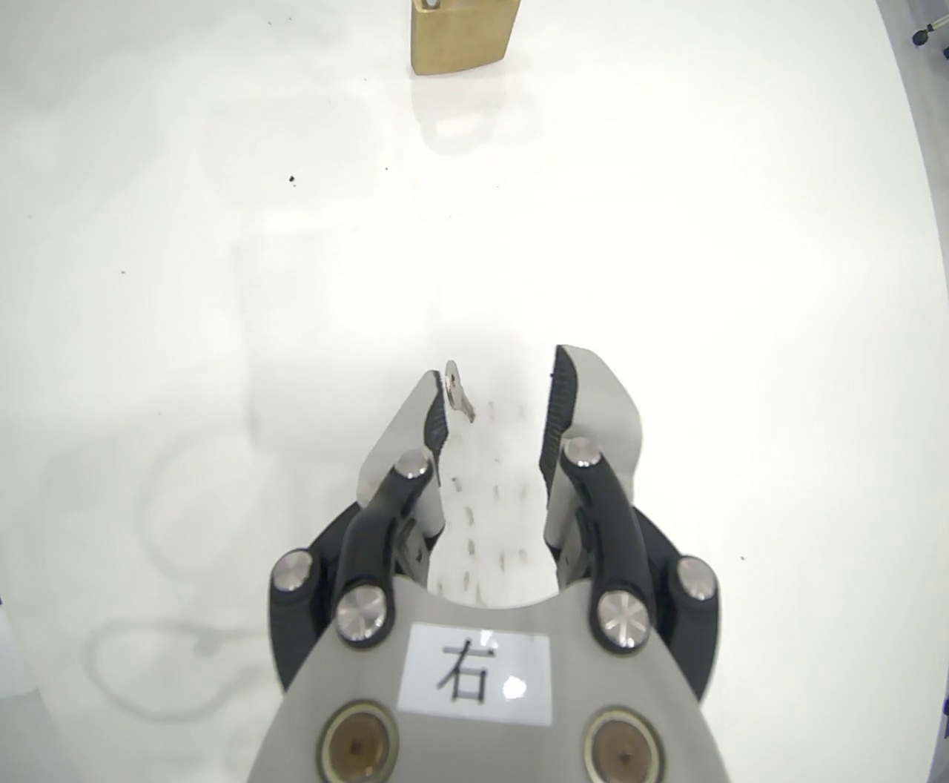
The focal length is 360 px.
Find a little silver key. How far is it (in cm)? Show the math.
Position in the image: (457, 394)
Opposite edges: (445, 366), (465, 417)
Size in pixels = sqrt((465 - 445)**2 + (417 - 366)**2) = 55 px
Actual size ~ 2.3 cm
Depth = focal length * actual size / size in pixels = 360 * 2.3 / 55 = 15.1 cm
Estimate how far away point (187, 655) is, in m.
0.131
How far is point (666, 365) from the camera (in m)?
0.174
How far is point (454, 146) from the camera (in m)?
0.155
